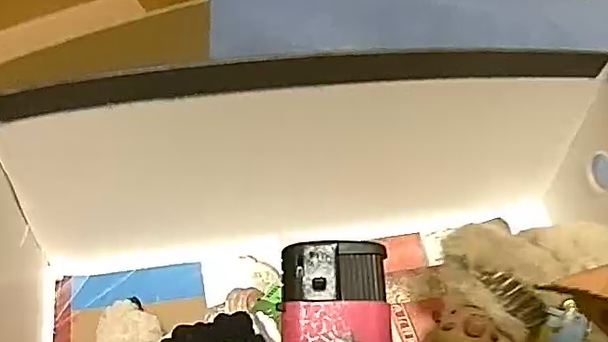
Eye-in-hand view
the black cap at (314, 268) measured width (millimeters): 13
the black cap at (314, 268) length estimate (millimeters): 20
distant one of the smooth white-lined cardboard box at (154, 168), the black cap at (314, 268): smooth white-lined cardboard box
